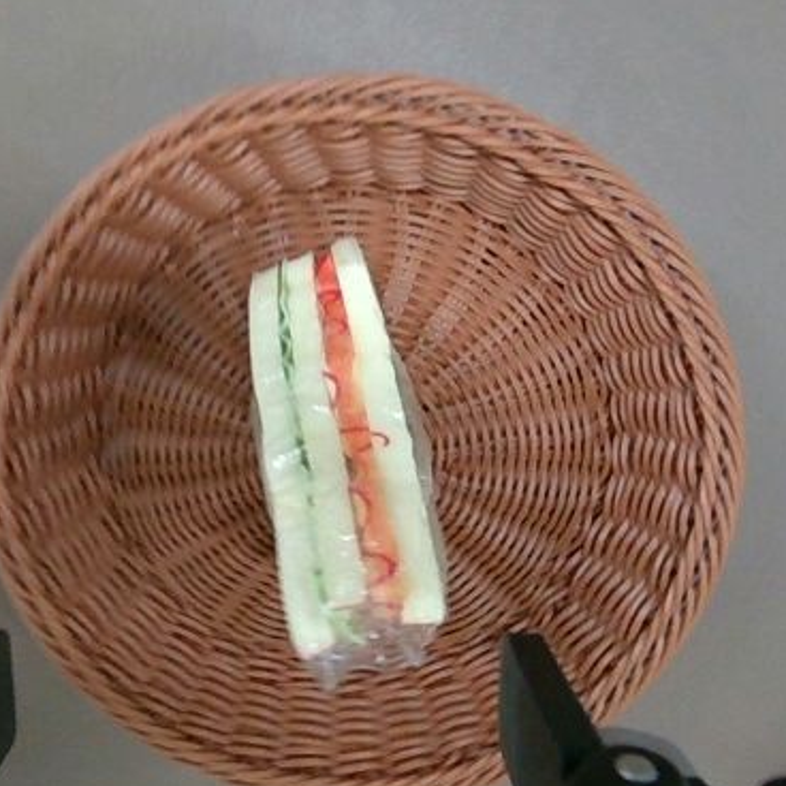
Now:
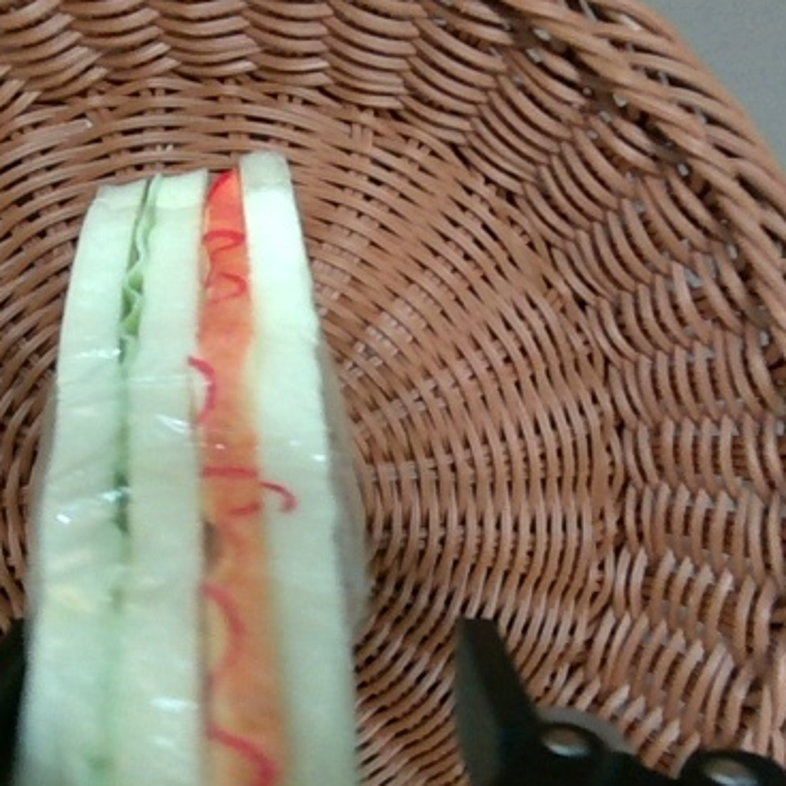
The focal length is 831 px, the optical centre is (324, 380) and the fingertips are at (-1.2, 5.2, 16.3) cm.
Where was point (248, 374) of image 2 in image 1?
[355, 377]
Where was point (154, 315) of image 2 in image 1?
[300, 350]
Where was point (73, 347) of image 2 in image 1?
[260, 374]
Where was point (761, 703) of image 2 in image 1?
[679, 570]
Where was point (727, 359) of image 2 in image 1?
[660, 358]
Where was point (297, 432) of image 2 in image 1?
[386, 403]
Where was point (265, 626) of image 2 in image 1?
[382, 501]
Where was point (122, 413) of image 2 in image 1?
[294, 408]
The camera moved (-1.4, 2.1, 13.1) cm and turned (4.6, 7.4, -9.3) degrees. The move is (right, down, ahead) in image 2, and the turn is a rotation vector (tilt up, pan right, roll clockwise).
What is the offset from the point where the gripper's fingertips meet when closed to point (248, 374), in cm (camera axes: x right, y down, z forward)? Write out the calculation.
Same point in image 1: (355, 377)
Lens distortion: small
Corrected for the turn = (355, 377) rotated by (-4.6, -7.4, 9.3) degrees = (242, 440)
Parallax in y = 440 − 374 = 66 px
Pixels from centre = 440 − 380 = 60 px
Depth = (focal length × move down − pixels from centre × move ahead) / parallax = (831 × 2.1 − 60 × 13.1) / 66 = (1745.1 − 786) / 66 = 959.1 / 66 = 14.5 cm
Right of the camera = (x − centre x) × depth / focal length = (248 − 324) × 14.5 / 831 = -1.3 cm
Down from the camera = (y − centre y) × depth / focal length = (374 − 380) × 14.5 / 831 = -0.1 cm
From the fingertips = (right, down, depth) − fingertips = (-1.3, -0.1, 14.5) − (-1.2, 5.2, 16.3) = (-0.1, -5.3, -1.8) cm
Between the fingers? no
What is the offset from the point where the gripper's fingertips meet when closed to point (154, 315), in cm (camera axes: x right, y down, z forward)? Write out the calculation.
Same point in image 1: (300, 350)
Lens distortion: small
Corrected for the turn = (300, 350) rotated by (-4.6, -7.4, 9.3) degrees = (192, 404)
Parallax in y = 404 − 315 = 89 px
Pixels from centre = 404 − 380 = 24 px
Depth = (focal length × move down − pixels from centre × move ahead) / parallax = (831 × 2.1 − 24 × 13.1) / 89 = (1745.1 − 314.4) / 89 = 1430.7 / 89 = 16.1 cm
Right of the camera = (x − centre x) × depth / focal length = (154 − 324) × 16.1 / 831 = -3.3 cm
Down from the camera = (y − centre y) × depth / focal length = (315 − 380) × 16.1 / 831 = -1.3 cm
From the fingertips = (right, down, depth) − fingertips = (-3.3, -1.3, 16.1) − (-1.2, 5.2, 16.3) = (-2.1, -6.5, -0.2) cm
Between the fingers? no
